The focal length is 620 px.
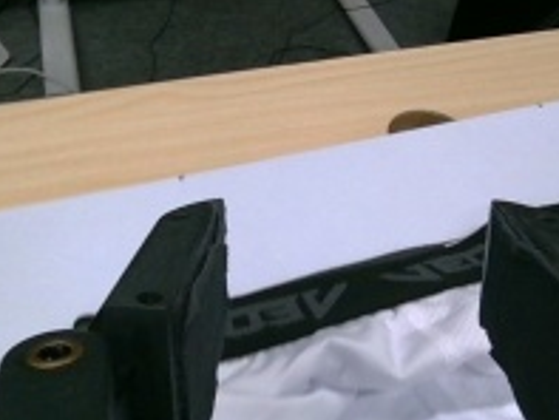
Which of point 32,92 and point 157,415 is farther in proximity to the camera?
point 32,92

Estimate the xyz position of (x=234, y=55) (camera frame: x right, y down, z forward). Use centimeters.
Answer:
(-10.3, -36.2, 147.7)

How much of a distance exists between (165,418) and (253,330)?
14.8cm

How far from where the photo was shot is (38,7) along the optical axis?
1.527m

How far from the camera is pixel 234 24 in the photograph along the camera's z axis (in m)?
1.563

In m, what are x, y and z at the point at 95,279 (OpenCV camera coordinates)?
(-0.072, 0.028, 0.245)

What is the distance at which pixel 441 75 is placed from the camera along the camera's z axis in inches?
15.51

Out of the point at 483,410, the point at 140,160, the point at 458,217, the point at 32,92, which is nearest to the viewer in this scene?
the point at 483,410

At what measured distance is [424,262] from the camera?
25.0 cm

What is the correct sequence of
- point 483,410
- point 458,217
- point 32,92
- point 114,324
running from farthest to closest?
1. point 32,92
2. point 458,217
3. point 483,410
4. point 114,324

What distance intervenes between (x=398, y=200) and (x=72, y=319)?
0.149 metres

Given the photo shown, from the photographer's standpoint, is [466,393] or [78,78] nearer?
[466,393]

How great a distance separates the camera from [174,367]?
0.078m

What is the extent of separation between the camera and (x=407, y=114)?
363 millimetres

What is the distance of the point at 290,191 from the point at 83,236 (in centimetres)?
9.2

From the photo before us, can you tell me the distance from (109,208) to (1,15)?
1.430 meters

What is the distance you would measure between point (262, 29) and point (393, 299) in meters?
1.412

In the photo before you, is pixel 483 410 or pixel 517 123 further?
pixel 517 123

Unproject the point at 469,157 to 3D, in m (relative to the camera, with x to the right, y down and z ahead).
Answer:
(0.096, -0.026, 0.305)

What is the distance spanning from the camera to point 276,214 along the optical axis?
0.897ft

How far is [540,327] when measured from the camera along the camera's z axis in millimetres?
84

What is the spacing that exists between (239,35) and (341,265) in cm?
136.0

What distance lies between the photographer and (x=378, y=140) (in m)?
0.310
